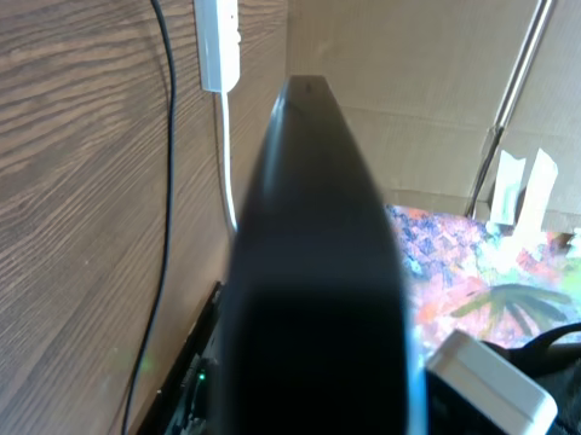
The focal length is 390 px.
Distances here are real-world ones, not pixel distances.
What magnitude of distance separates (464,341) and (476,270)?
918 mm

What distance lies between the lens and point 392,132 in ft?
2.679

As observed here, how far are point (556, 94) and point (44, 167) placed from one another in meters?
0.807

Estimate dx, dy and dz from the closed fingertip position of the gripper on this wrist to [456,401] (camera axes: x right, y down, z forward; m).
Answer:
(0.058, 0.033, 0.044)

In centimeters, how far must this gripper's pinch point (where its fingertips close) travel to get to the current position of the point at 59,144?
21.4

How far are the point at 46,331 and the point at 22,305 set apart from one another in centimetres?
3.1

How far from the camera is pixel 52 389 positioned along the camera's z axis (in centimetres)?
26.8

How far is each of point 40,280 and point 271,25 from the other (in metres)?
0.541

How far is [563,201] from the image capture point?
80.9 cm

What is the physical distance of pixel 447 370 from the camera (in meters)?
0.141

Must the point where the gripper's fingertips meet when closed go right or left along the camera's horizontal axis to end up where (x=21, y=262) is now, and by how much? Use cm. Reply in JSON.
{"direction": "left", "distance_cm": 15.4}

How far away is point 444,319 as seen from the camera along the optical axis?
1.084 metres

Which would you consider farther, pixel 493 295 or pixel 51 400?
pixel 493 295

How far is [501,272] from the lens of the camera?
95.6cm

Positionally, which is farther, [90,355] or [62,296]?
[90,355]

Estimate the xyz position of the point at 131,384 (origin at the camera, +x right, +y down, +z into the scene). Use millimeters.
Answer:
(-150, 159, 375)

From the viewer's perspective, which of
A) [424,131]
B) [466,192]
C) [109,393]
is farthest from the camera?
[466,192]

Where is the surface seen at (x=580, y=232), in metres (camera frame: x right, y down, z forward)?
(0.643, 0.034, 0.841)

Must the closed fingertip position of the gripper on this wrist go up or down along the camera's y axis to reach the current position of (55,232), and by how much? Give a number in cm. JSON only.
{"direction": "up", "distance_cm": 2.5}

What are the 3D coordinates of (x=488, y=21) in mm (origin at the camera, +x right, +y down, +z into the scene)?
(340, -338, 659)

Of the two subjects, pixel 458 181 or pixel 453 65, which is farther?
pixel 458 181

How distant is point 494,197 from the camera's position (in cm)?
84.3

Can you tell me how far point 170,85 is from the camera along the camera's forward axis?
351 mm

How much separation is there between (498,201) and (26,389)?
873mm

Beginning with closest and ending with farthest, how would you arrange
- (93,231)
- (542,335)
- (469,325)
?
(542,335) < (93,231) < (469,325)

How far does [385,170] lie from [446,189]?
140 millimetres

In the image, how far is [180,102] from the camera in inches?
14.82
